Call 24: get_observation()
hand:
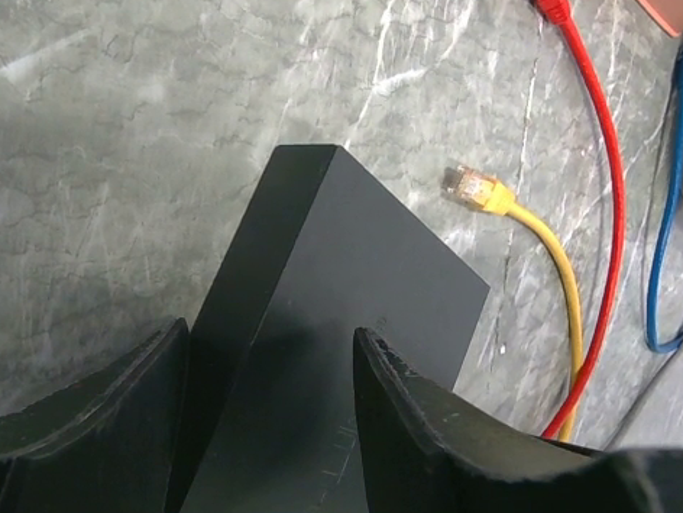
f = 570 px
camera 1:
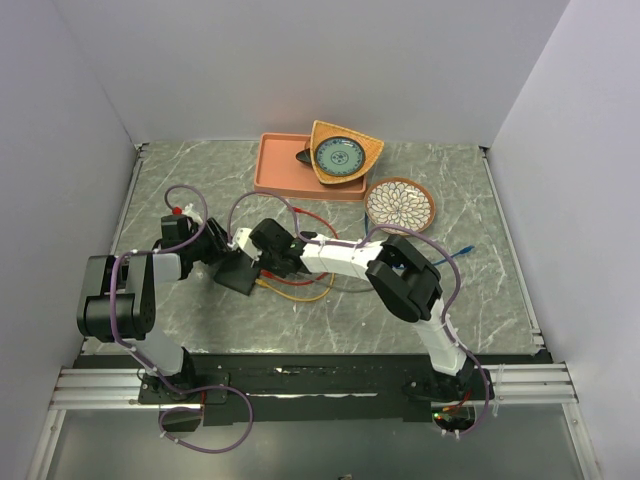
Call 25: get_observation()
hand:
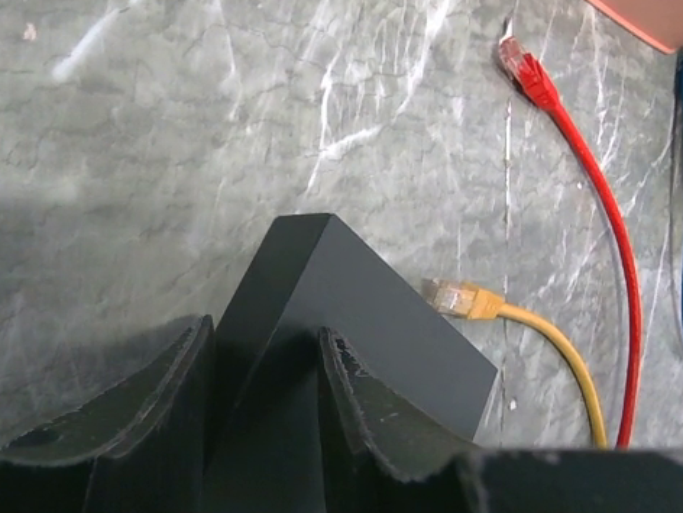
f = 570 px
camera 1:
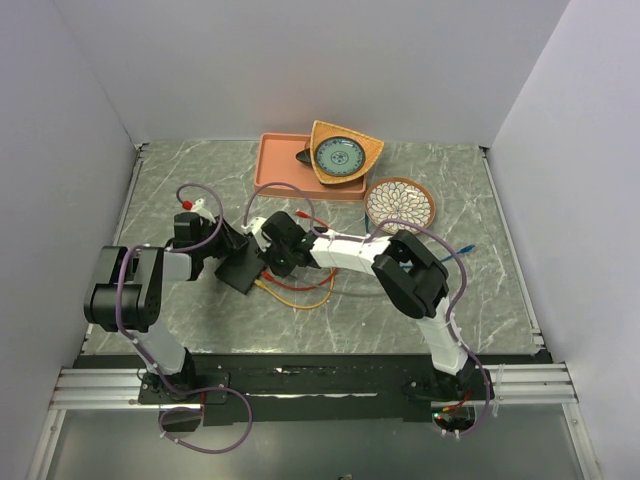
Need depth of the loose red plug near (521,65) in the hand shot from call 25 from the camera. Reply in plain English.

Looks like 25.2 cm.

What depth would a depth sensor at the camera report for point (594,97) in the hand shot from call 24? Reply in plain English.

31.4 cm.

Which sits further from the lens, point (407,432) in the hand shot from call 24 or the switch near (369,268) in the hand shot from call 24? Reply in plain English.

The switch near (369,268) in the hand shot from call 24 lies farther out.

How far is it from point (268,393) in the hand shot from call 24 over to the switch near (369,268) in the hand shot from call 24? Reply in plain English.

Just about 4.7 cm.

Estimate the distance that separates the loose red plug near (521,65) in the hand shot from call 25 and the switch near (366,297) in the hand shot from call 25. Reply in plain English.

Around 14.8 cm, point to point.

